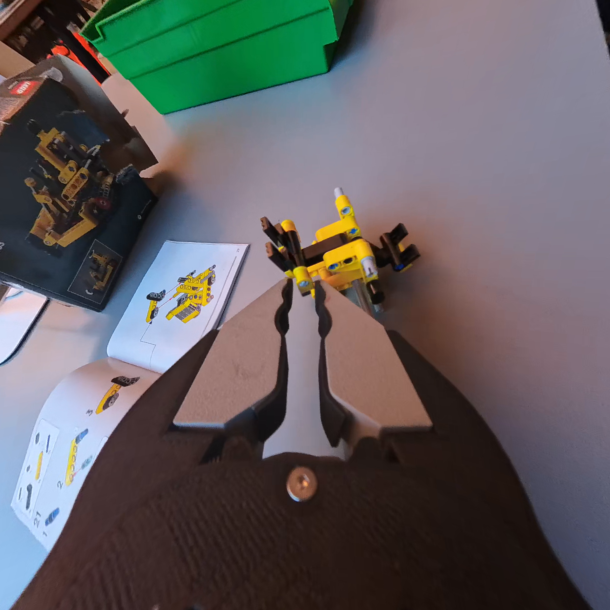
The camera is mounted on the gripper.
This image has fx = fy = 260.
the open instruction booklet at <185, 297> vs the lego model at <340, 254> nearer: lego model
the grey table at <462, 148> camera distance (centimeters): 18.8
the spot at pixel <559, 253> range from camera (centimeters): 14.2
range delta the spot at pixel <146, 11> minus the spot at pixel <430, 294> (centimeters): 10.3
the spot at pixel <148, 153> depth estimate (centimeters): 30.0
